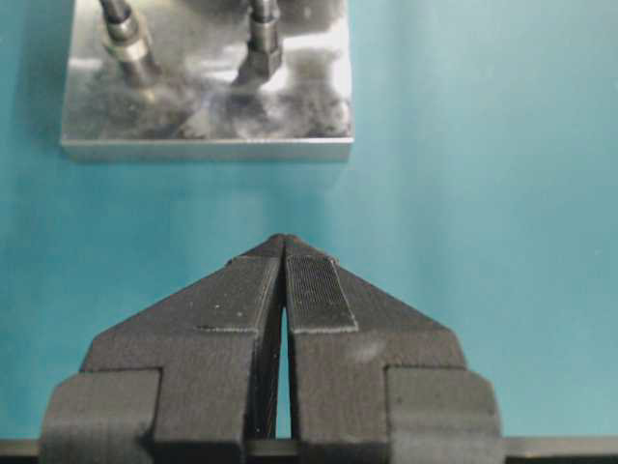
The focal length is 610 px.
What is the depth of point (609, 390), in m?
0.292
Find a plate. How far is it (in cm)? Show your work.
Position in the image: (208, 125)
Opposite edges: (68, 80), (351, 80)
Apparent span = 351 − 68 = 283 px
Real span ≈ 14.7 cm
Distance from the camera = focal length × real span / apparent span = 610 × 14.7 / 283 = 31.7 cm
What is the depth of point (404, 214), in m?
0.319
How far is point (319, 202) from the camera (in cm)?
32.1
